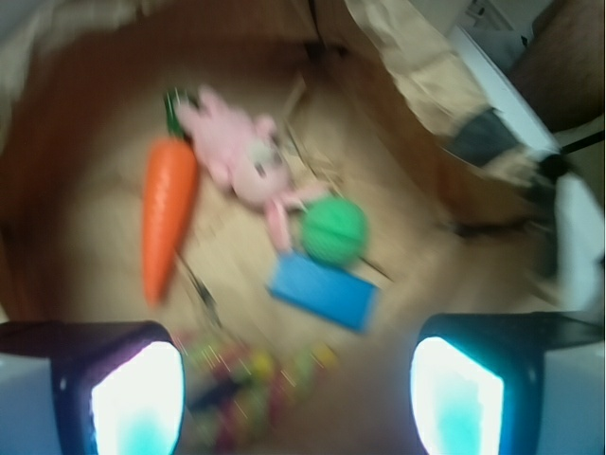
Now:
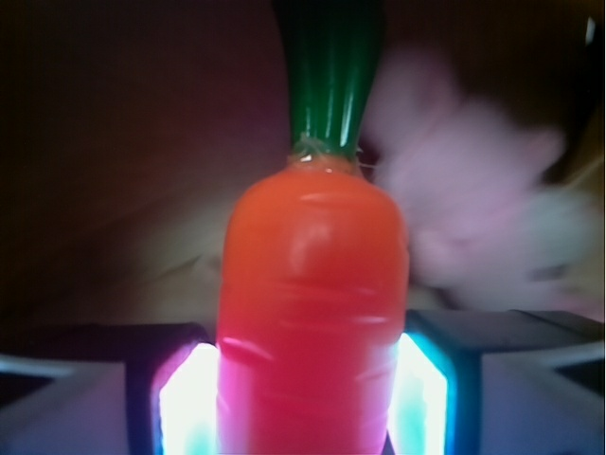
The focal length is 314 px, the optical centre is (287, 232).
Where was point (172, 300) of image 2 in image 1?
[100, 198]
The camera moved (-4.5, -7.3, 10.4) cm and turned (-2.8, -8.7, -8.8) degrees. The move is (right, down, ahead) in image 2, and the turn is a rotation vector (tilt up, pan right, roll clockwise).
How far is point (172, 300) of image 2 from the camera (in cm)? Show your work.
In image 1: (100, 198)
Lens distortion: small
Corrected for the turn = (100, 198) rotated by (2.8, 8.7, 8.8) degrees = (166, 162)
Shift in y = 162 - 300 = -138 px
Pixels from centre = 162 - 232 = -70 px
Depth = (focal length · move down - pixels from centre · move ahead) / shift = (314 · (-7.3) - (-70) · 10.4) / (-138) = (-2292.2 - (-728)) / (-138) = -1564.2 / (-138) = 11.3 cm
